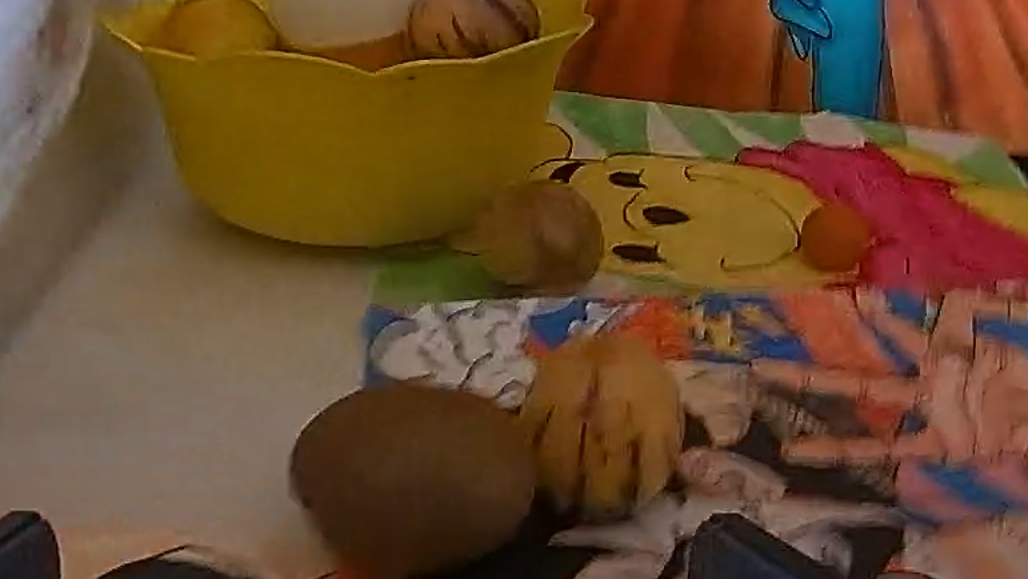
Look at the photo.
Say how far the yellow bowl located at 324,154 is from the brown fruit located at 414,478. I need it in centimeters. Round it. About 17 centimeters.
Planning a pinch grasp on the brown fruit located at 414,478: how wide is it? I need it in centimeters. Round it. About 6 centimeters.
The brown fruit located at 414,478 is how far from the camera? I need it in centimeters. Round it. About 24 centimeters.
